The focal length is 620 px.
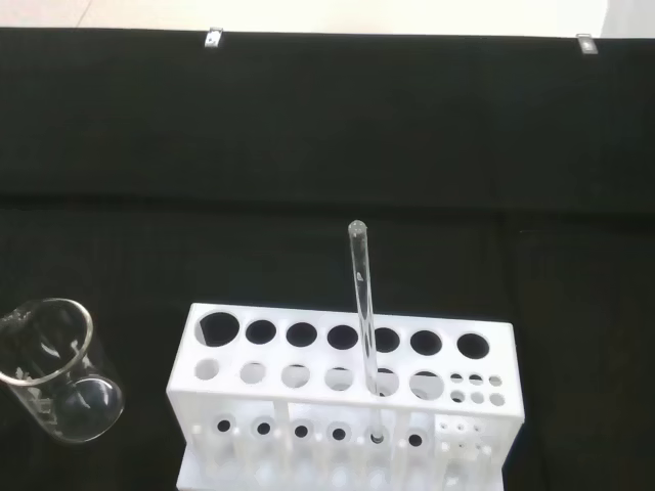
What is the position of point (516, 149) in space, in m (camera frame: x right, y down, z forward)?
(0.206, -0.107, 0.695)

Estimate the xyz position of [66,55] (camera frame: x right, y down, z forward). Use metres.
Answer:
(-0.346, -0.250, 0.826)

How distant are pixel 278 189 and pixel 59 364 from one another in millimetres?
281

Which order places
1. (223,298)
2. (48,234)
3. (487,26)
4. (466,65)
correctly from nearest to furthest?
(223,298), (48,234), (466,65), (487,26)

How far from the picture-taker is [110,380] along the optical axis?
18.78 inches

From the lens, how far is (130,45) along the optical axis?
84.4 centimetres

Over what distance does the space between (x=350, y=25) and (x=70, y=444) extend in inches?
51.42

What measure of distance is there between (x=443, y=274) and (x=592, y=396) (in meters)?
0.159

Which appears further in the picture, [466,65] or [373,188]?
[466,65]

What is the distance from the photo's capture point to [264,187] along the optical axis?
0.657 metres

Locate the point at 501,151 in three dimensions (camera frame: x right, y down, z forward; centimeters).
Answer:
(18.9, -10.4, 69.3)

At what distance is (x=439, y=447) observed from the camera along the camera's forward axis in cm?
40.0

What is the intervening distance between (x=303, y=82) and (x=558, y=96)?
31.1 centimetres

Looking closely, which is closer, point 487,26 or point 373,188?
point 373,188

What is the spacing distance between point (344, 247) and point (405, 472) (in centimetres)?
22.5

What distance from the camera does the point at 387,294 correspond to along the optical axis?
22.16 inches

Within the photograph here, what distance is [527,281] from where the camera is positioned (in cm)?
57.2

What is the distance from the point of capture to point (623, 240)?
0.605 meters

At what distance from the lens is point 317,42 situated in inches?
33.38

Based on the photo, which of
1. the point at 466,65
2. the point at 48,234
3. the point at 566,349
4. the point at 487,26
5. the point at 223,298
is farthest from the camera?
the point at 487,26

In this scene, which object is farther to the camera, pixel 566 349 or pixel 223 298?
pixel 223 298

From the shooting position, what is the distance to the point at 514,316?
21.49 inches

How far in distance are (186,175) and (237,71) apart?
20.3cm
